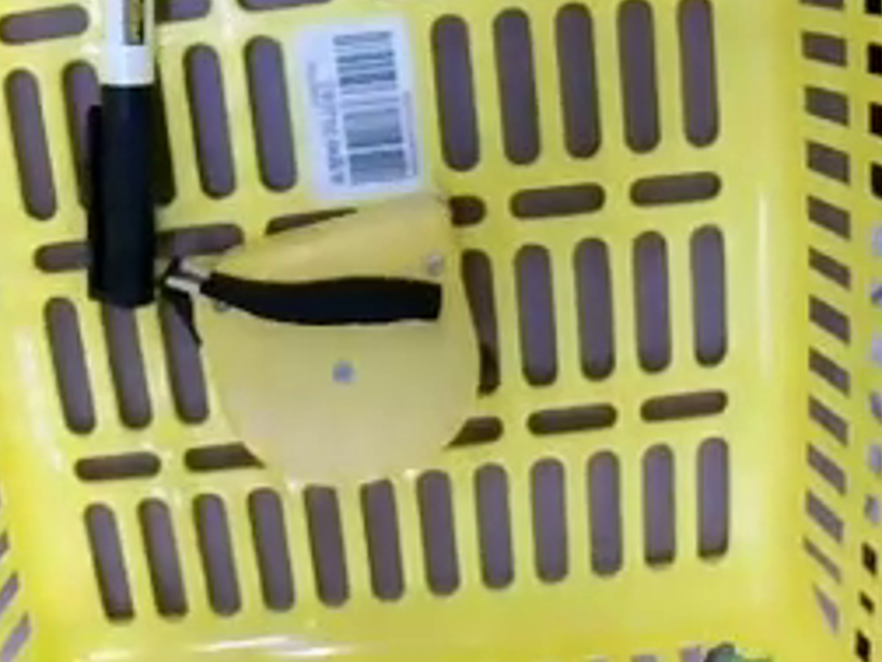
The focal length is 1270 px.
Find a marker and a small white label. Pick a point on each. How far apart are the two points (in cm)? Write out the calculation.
Marker: pixel (127, 138), depth ≈ 26.6 cm
Small white label: pixel (358, 92), depth ≈ 27.6 cm
Difference in the image plane ≈ 5.1 cm
Depth difference = 27.6 - 26.6 = 1.0 cm
Total distance = √(difference in the image plane² + depth difference²) = √(5.1² + 1.0²) = 5.2 cm
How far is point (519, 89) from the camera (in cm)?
27.9
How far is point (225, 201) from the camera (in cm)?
28.4
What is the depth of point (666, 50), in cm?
27.3
